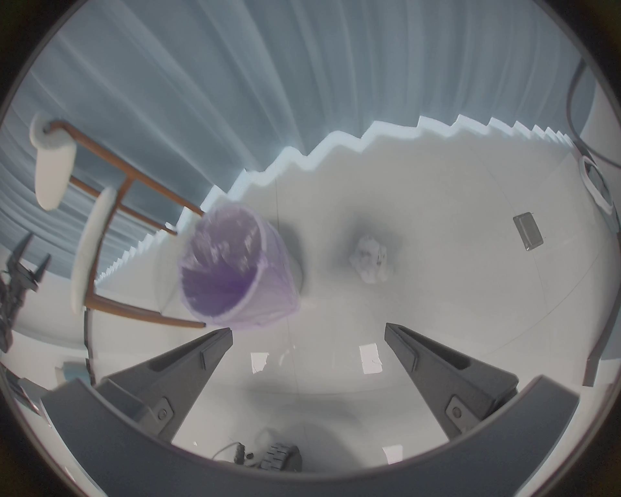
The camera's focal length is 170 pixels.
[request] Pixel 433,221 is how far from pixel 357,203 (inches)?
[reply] roughly 9 in
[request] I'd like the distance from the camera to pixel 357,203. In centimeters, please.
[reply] roughly 50 cm
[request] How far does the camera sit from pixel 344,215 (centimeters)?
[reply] roughly 50 cm
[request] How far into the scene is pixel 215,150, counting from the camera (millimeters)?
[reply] roughly 532 mm
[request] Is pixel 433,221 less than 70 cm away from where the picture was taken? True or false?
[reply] true
